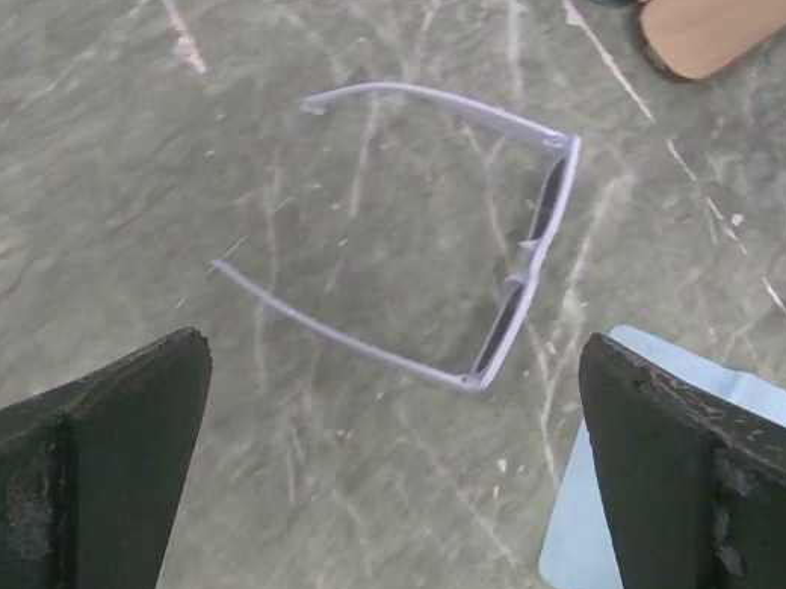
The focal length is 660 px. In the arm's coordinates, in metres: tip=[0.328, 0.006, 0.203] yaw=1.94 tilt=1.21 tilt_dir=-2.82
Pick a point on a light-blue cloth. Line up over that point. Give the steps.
Light-blue cloth: pixel (578, 555)
Where the gripper would land: (357, 415)
Error right in the image ≈ 0.113 m
Error up in the image ≈ -0.066 m
Image right, in the arm's axes = (cos(yaw), sin(yaw)) = (cos(1.94), sin(1.94)) = (-0.361, 0.933)
Image up, in the arm's axes = (-sin(yaw), cos(yaw)) = (-0.933, -0.361)
Move = error right × image right + error up × image up = 0.113 × (-0.361, 0.933) + (-0.066) × (-0.933, -0.361) = (0.021, 0.129) m
Goal = tip + move = (0.328, 0.006) + (0.021, 0.129) = (0.349, 0.135) m
Distance to move = √(0.021² + 0.129²) = 0.131 m
Already lined up (within 0.02 m)? 0.131 ≥ 0.02, so no
